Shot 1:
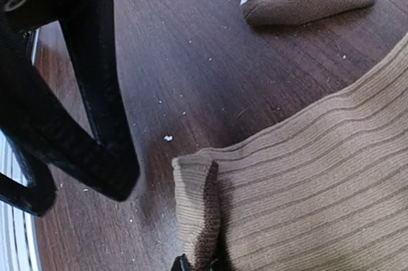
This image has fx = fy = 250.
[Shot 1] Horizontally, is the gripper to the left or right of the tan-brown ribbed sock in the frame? left
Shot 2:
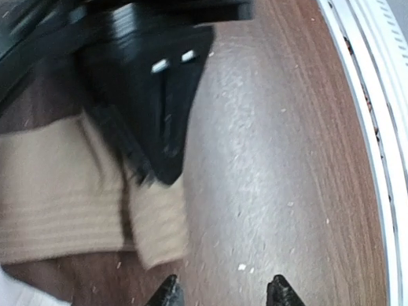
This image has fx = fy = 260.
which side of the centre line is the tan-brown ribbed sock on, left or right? left
